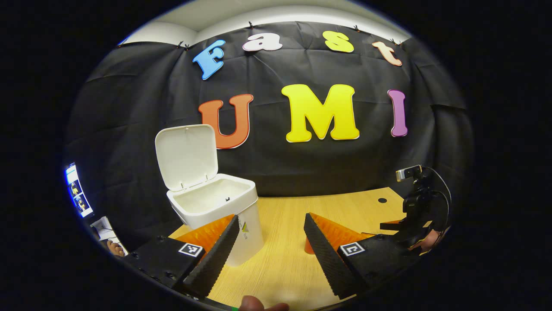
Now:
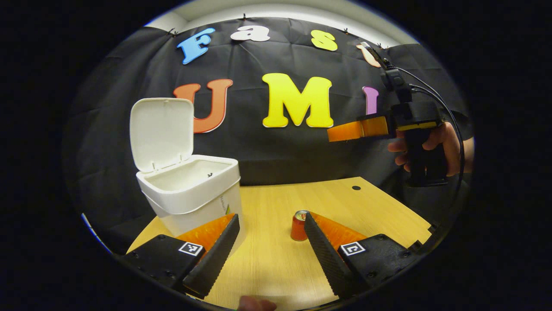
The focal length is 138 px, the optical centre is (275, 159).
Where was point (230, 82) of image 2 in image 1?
[251, 97]
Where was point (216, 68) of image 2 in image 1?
[235, 82]
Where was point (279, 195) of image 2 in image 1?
[303, 207]
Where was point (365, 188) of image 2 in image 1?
[391, 200]
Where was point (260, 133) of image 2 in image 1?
[284, 148]
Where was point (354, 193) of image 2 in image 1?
[378, 206]
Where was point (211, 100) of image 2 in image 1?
[234, 117]
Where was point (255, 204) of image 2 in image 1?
[278, 215]
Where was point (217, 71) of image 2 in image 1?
[237, 86]
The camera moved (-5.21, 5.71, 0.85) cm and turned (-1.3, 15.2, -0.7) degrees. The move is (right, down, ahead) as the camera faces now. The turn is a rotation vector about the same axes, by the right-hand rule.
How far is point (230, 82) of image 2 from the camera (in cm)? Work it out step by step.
In image 1: (251, 97)
Lens distortion: too large to triangulate
Depth by eye ≈ 52.5 cm
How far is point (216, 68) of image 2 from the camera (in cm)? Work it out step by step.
In image 1: (235, 82)
Lens distortion: too large to triangulate
Depth by eye ≈ 49.4 cm
